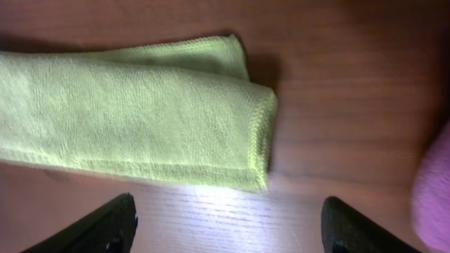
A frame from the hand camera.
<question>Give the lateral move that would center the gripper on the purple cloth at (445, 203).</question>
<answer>Right: 10.0 cm</answer>
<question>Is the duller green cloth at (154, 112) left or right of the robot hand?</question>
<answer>Left</answer>
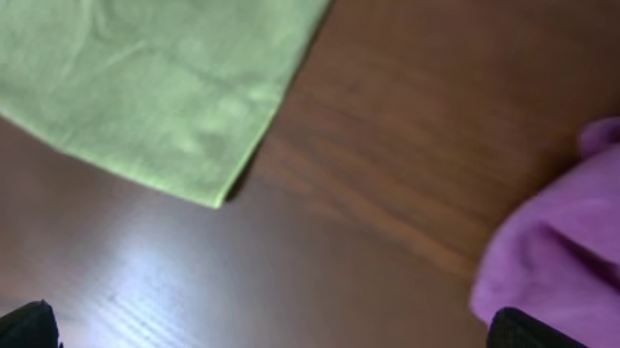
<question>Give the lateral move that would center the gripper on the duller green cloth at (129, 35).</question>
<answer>Left: 11.9 cm</answer>
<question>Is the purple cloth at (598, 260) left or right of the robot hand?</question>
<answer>Right</answer>
